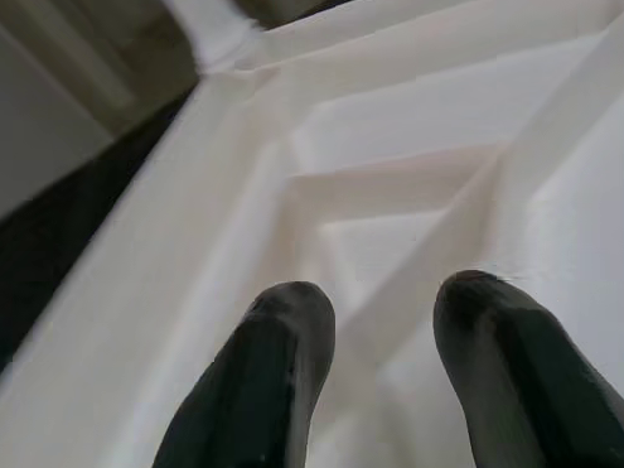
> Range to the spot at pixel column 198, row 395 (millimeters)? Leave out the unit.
68
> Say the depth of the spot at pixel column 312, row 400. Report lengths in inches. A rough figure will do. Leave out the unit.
3
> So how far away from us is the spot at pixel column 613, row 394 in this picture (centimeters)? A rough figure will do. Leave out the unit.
6
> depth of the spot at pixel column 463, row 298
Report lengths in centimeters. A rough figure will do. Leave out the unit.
9
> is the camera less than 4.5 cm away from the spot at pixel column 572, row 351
No.
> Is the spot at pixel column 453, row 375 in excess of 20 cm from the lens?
No.
